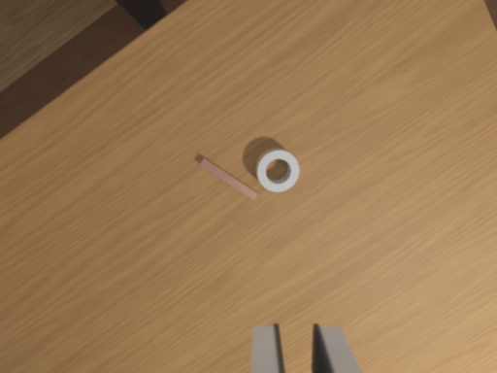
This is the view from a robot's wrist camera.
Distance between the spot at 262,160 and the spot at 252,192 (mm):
47
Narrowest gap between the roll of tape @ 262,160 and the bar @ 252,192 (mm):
13
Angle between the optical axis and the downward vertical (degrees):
16
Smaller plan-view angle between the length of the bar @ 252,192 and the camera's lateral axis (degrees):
35
